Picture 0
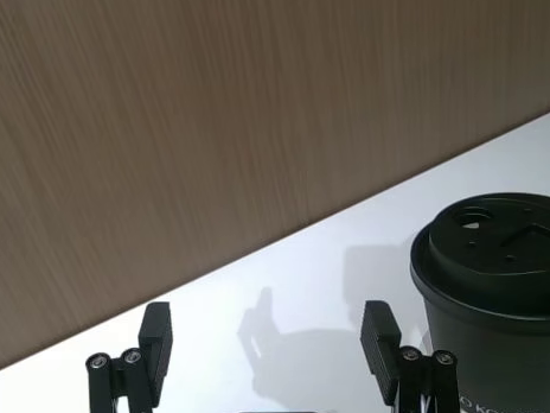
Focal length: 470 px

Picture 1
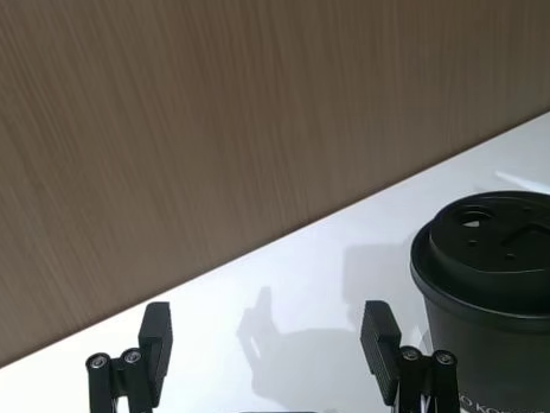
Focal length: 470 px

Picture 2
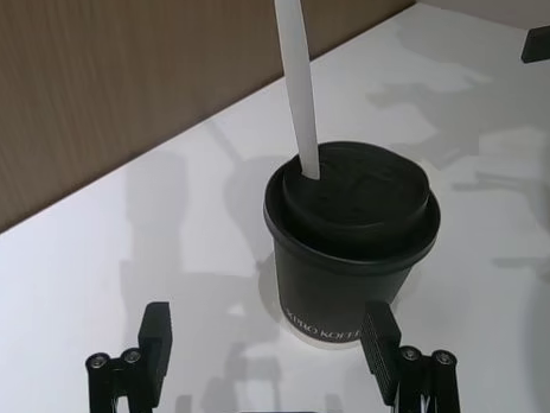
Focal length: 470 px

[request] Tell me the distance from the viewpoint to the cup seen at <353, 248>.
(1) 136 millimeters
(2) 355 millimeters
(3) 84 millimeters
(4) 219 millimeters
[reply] (4)
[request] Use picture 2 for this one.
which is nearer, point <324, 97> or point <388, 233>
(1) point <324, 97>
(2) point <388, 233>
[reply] (2)
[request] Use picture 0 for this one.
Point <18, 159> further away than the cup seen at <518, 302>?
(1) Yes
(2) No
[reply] (1)
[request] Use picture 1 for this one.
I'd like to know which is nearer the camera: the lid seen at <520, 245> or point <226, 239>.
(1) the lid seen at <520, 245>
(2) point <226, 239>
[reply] (1)
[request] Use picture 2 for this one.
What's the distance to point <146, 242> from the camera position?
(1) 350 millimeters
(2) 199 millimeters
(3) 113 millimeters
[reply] (1)
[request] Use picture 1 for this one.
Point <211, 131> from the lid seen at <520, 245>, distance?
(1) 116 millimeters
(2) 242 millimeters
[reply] (2)
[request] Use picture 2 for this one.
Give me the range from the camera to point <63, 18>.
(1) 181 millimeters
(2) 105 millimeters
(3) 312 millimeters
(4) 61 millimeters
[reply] (3)
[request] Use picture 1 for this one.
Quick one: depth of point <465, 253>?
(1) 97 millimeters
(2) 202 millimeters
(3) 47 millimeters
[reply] (2)
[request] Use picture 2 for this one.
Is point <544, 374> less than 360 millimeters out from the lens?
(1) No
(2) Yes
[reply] (2)
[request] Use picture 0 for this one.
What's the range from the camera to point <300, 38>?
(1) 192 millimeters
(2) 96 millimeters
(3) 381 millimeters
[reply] (3)
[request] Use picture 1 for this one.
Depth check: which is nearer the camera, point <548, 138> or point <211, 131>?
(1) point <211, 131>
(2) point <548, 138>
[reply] (1)
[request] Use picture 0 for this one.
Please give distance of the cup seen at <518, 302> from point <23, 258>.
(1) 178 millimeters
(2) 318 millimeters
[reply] (2)
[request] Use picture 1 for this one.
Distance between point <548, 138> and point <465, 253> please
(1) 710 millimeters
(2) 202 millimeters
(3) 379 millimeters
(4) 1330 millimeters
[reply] (3)
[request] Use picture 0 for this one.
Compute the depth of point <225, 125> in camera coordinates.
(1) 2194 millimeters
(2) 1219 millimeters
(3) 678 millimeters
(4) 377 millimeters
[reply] (4)
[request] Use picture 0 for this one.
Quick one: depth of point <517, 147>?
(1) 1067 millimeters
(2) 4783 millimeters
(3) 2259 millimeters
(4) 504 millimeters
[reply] (4)
